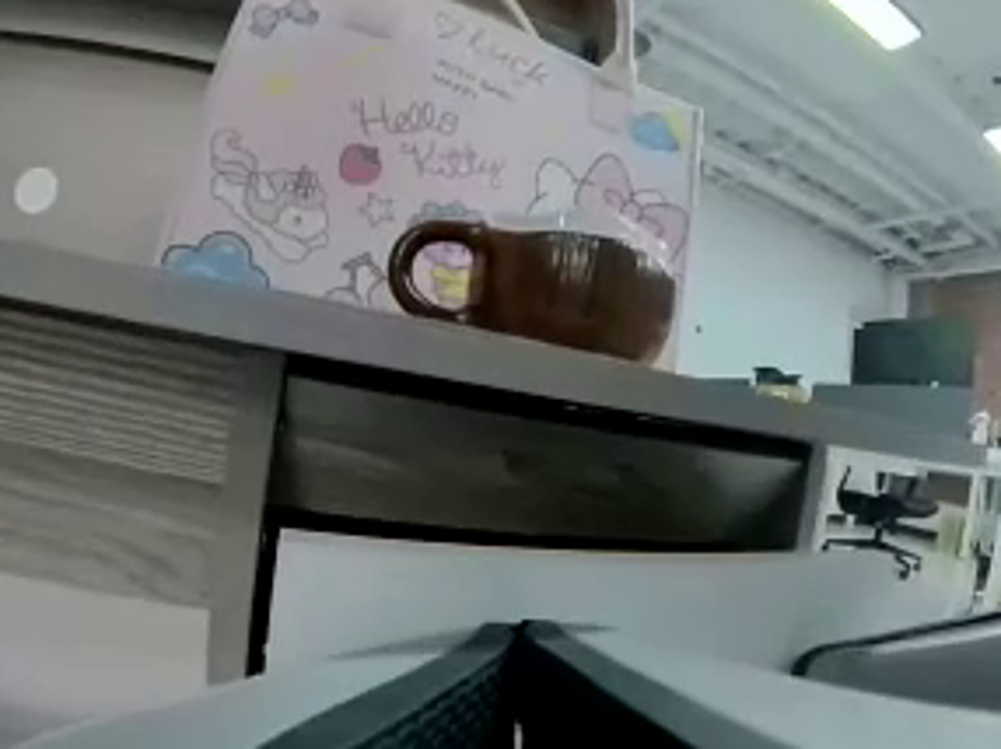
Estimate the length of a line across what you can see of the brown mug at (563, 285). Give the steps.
Actual size ≈ 13.0 cm
Opposite edges: (389, 251), (674, 308)
Size in pixels = sqrt((674 - 389)^2 + (308 - 251)^2) = 291 px
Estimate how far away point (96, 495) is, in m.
0.115
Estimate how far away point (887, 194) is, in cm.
432.4
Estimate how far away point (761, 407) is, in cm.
14.4
